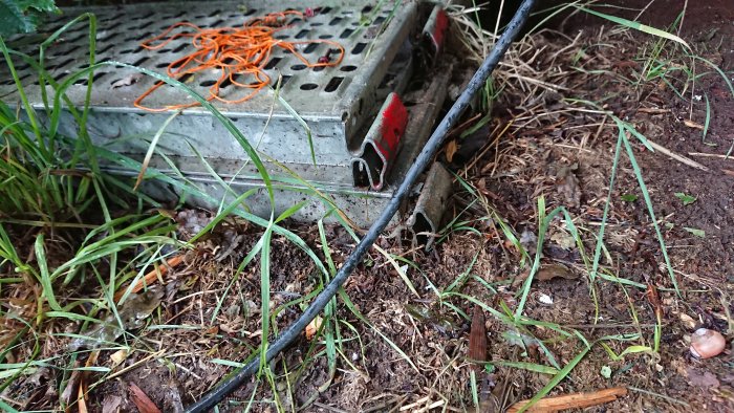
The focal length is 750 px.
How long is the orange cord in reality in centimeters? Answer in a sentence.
Lengthwise, the orange cord comes in at around 30.5 cm.

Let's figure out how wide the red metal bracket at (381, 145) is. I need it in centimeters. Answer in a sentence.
The red metal bracket at (381, 145) is roughly 4.1 cm across.

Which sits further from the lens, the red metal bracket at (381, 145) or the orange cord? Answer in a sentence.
Looking at the orange cord and the red metal bracket at (381, 145), the one further back is the orange cord.

